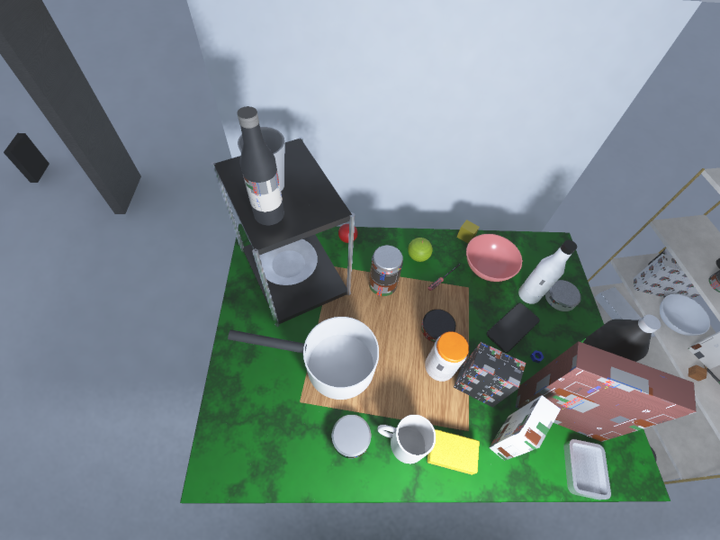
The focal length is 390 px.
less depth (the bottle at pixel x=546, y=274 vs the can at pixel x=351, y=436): can
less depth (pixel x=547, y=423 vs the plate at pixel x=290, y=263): pixel x=547, y=423
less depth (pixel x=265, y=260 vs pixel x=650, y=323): pixel x=650, y=323
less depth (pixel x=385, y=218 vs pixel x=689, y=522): pixel x=385, y=218
